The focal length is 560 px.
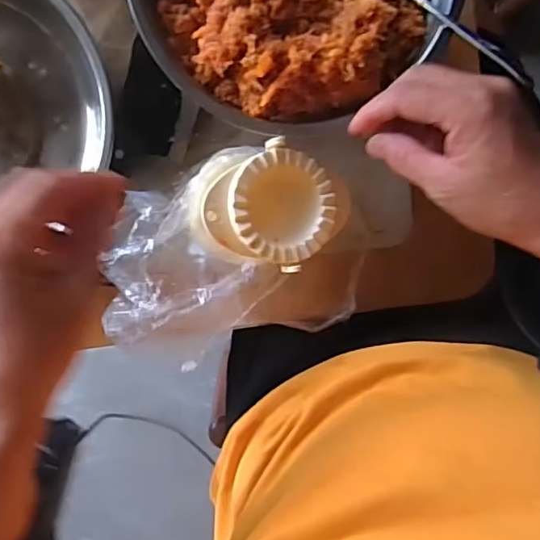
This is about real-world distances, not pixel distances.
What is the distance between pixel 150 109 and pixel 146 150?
0.031 meters

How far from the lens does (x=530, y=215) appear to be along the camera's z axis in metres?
0.301

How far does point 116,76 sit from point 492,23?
747 millimetres

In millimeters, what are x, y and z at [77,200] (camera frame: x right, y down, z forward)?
(-95, -34, 270)

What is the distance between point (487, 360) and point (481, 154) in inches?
5.55

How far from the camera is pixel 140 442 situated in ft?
3.444

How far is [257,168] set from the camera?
377mm

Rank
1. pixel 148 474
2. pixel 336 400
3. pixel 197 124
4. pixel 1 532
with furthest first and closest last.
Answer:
pixel 148 474
pixel 197 124
pixel 336 400
pixel 1 532

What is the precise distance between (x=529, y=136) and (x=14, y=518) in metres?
0.321

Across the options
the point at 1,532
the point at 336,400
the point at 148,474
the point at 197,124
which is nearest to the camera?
the point at 1,532

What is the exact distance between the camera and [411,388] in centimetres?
35.4

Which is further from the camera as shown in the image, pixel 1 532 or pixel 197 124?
pixel 197 124

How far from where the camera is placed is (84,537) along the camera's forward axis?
3.372ft

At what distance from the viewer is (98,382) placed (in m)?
1.005

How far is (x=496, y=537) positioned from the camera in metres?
0.259

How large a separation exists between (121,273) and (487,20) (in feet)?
2.730

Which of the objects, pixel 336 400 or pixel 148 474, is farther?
pixel 148 474

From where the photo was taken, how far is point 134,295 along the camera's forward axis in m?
0.392

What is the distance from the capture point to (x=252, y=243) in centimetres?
37.8

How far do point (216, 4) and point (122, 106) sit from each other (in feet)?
0.367

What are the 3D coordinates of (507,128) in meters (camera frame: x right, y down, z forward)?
(0.122, -0.073, 0.299)

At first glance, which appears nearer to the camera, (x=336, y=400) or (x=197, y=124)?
(x=336, y=400)

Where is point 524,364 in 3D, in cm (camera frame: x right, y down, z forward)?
(16.1, 6.1, 36.8)
